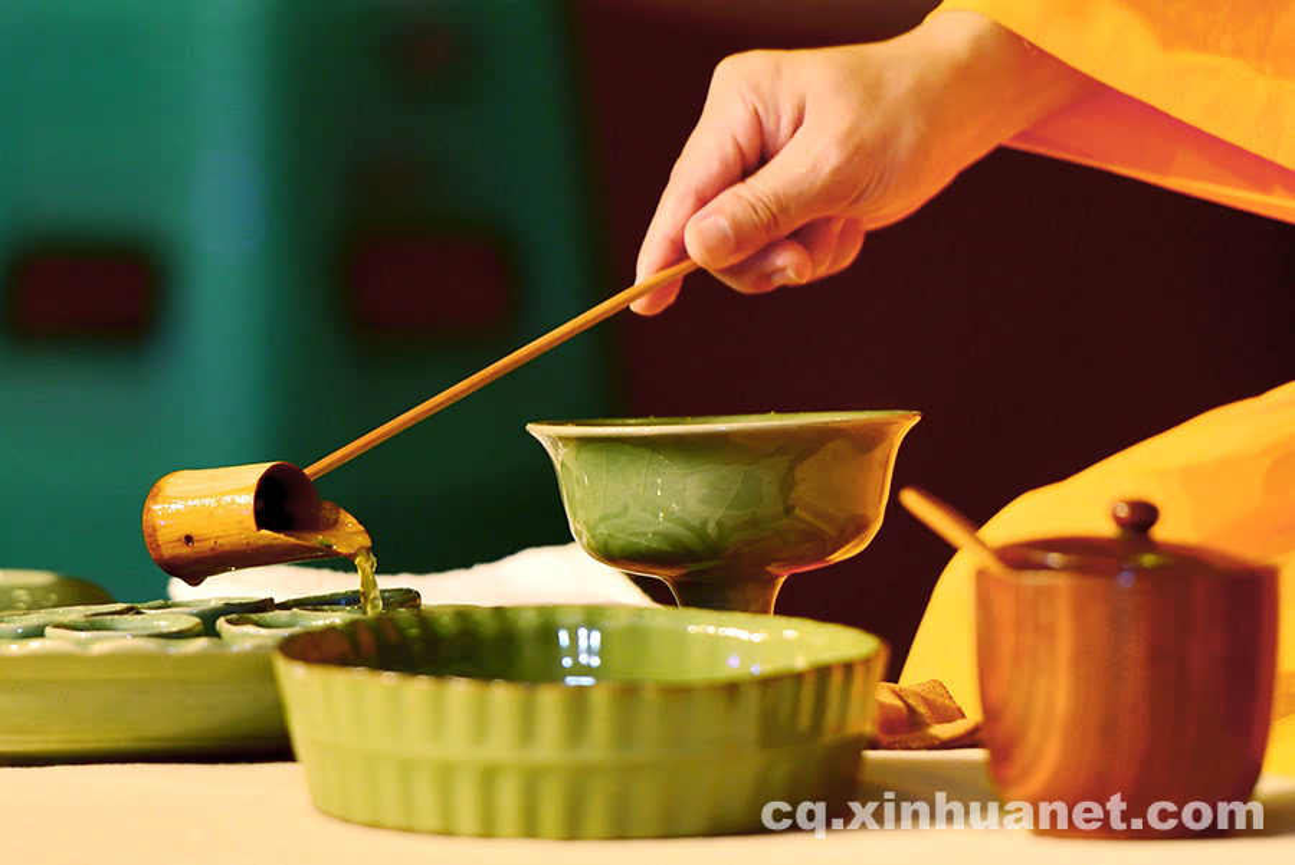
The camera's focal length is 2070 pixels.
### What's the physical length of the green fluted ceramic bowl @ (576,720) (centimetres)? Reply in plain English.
I'd say 16.7 cm.

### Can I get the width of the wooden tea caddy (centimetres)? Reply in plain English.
Looks like 8.8 cm.

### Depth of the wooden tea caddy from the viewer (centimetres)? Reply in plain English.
Around 56.1 cm.

